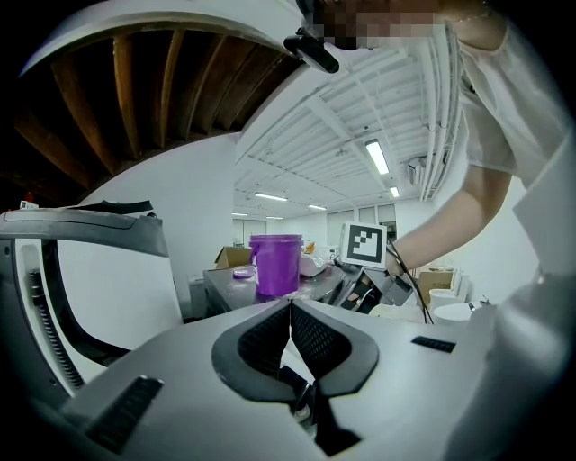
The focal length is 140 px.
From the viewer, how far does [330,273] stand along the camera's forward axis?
565mm

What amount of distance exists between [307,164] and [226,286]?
302.2cm

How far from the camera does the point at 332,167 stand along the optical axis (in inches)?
113.92

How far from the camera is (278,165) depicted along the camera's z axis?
9.508 ft

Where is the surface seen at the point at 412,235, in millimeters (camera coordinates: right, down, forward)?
(224, 8, 190)

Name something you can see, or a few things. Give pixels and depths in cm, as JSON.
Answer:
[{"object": "cup", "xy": [275, 263], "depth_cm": 34.7}]

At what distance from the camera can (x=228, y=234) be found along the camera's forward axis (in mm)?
1739

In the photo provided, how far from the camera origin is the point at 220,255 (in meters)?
1.140

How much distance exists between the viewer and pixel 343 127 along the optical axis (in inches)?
61.24

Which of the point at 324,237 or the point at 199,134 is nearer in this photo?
the point at 199,134

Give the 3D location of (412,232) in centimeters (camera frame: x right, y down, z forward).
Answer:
(23.0, 0.3, 19.5)

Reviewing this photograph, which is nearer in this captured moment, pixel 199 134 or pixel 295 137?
pixel 199 134

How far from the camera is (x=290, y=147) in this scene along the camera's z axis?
7.378 feet

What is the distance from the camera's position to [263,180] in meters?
3.579

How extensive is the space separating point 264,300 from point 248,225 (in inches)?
201.06

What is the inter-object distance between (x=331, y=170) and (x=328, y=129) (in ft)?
4.417

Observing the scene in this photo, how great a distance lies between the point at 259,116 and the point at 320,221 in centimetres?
474.1

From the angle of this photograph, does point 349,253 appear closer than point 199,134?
Yes
